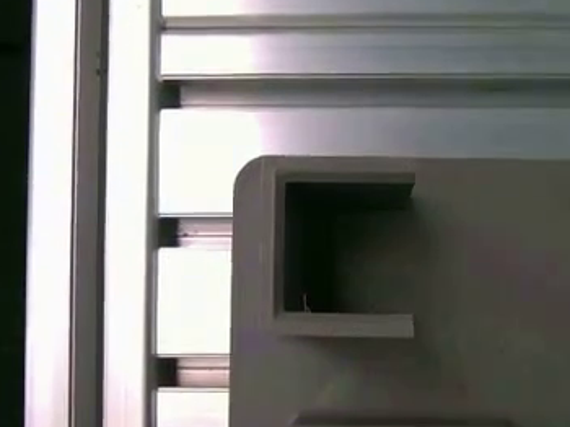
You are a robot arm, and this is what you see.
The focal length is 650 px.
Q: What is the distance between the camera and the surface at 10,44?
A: Roughly 1.145 m
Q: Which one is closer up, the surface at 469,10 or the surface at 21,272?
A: The surface at 469,10
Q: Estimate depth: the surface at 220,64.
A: Roughly 0.195 m
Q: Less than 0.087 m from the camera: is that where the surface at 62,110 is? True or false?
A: False
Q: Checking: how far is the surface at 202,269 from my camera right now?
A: Roughly 0.187 m
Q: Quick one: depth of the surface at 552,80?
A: Roughly 0.182 m
